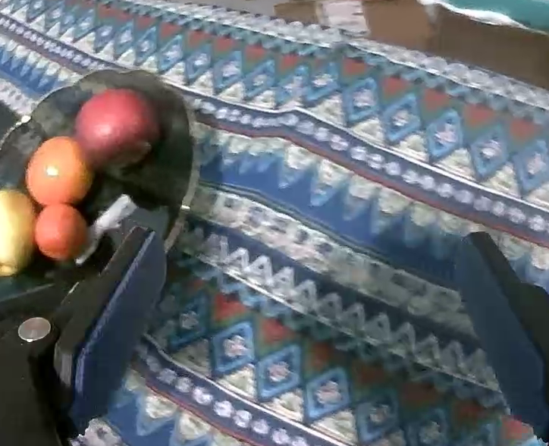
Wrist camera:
> Compute the depth of the red apple seen at [117, 122] in camera coordinates.
about 359 millimeters
> What's the spatial distance between point [489, 22] and the yellow apple seen at [2, 233]?
about 508 millimeters
> Camera distance of the table seen at [403, 172]?
about 334 millimeters
> Taking point [370, 201] as the closer one, how much farther is point [489, 22]?
about 88 millimeters
> How do point [74, 181] and point [111, 415] compare, which is closer to the camera?
point [111, 415]
> Could you check which is nearer to the camera, point [76, 19] or the yellow apple seen at [2, 233]?
the yellow apple seen at [2, 233]
> Assess if point [10, 4] is at a larger distance from the camera than point [371, 332].
yes
